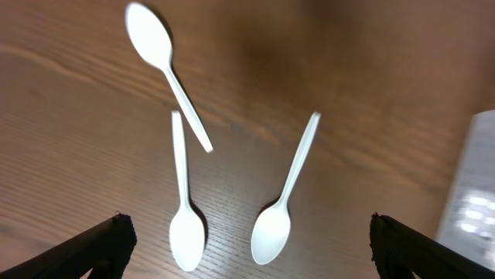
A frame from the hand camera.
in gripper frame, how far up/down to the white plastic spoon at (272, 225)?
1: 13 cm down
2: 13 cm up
1
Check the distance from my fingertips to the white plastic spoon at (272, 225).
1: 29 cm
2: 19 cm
2
